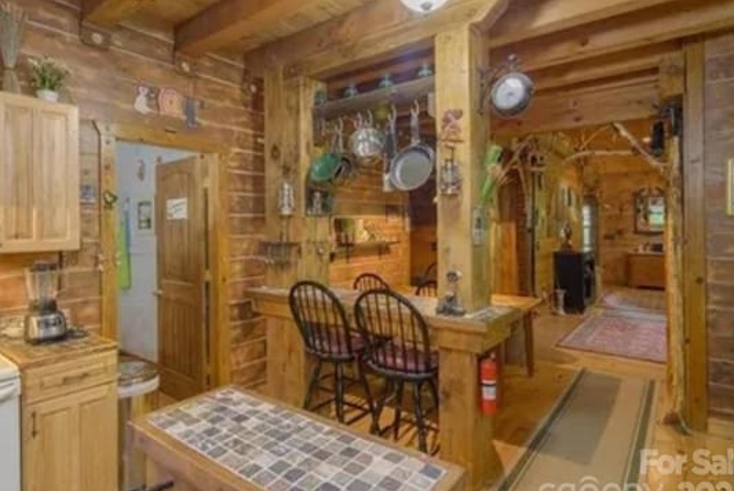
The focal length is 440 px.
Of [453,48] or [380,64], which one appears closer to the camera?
[453,48]

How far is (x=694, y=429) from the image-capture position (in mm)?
3173

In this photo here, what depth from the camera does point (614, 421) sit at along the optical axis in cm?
335

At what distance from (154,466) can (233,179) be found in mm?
2482

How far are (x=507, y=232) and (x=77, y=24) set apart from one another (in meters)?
6.02

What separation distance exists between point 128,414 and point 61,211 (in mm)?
1338

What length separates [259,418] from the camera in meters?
1.32

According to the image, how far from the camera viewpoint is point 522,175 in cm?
663

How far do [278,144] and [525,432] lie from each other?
2.71m

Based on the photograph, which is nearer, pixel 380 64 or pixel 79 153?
pixel 79 153

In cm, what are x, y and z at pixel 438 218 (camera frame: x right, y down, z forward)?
(41, -16, 255)

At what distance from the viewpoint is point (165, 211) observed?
379 centimetres

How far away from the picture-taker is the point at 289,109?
10.6ft

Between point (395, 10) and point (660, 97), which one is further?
point (660, 97)

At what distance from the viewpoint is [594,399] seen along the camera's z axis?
3752 mm

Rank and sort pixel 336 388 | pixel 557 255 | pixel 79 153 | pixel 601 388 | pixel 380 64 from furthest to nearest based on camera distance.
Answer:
pixel 557 255 > pixel 601 388 > pixel 380 64 > pixel 336 388 > pixel 79 153

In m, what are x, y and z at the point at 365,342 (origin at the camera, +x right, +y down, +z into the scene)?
(-0.02, 0.59, 2.70)

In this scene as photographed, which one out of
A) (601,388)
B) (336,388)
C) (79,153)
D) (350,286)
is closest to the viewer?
(79,153)

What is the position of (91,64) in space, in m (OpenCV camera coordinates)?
(-1.67, -1.10, 2.51)

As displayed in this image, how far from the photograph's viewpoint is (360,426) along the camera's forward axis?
314 centimetres

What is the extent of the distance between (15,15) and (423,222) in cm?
538

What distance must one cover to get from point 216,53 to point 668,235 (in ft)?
12.0

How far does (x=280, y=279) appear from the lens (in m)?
3.31
